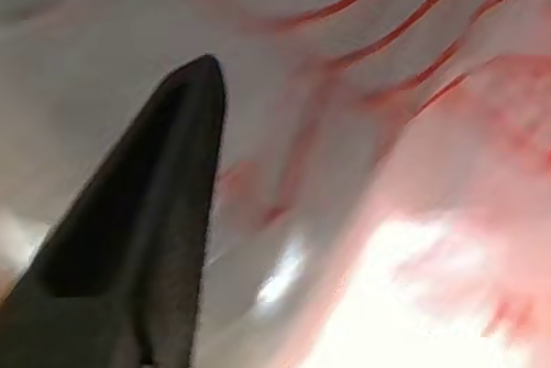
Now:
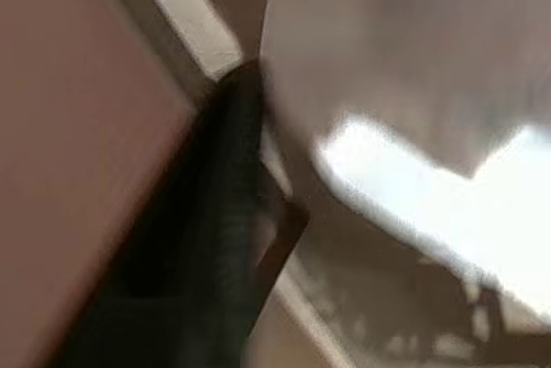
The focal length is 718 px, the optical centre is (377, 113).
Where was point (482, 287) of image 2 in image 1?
hidden
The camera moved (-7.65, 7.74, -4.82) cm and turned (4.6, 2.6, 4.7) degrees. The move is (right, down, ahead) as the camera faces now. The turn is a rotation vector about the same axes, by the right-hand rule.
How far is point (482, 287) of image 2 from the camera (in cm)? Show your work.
In image 1: hidden, so can't triangulate
Depth by eye ≈ 67.0 cm
